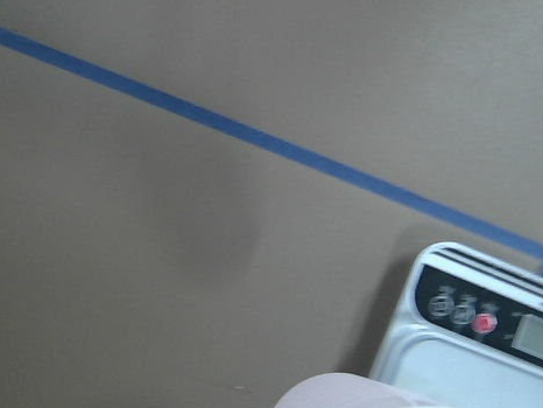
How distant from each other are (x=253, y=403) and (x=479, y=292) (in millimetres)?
159

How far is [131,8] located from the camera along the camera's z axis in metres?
0.346

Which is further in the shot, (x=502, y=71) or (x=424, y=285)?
(x=502, y=71)

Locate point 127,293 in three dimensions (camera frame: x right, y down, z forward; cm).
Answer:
(-9.0, 5.6, 33.4)

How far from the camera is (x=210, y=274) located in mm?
341

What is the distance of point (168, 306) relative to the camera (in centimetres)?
33.6

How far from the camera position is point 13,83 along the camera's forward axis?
0.333 metres

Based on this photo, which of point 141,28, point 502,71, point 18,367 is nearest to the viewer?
point 18,367

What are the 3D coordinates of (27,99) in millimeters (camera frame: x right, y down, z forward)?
(-153, -66, 333)

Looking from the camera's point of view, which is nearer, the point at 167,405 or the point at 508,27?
the point at 167,405

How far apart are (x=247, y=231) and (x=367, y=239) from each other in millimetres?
78

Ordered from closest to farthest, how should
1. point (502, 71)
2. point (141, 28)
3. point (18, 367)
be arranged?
point (18, 367) < point (141, 28) < point (502, 71)

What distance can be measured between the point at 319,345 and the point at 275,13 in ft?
0.709

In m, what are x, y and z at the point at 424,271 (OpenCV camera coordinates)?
(0.096, 0.042, 0.346)

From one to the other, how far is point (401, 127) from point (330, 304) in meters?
0.124

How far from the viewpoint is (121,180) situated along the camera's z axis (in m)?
0.338

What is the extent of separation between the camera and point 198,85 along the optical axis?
34.8cm

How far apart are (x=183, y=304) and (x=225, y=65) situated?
0.155 metres

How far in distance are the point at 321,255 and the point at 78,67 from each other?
7.67 inches

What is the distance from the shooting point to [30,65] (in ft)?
1.099

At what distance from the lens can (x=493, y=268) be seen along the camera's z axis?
352mm

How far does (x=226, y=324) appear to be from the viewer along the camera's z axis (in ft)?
1.116

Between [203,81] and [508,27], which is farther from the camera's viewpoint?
[508,27]
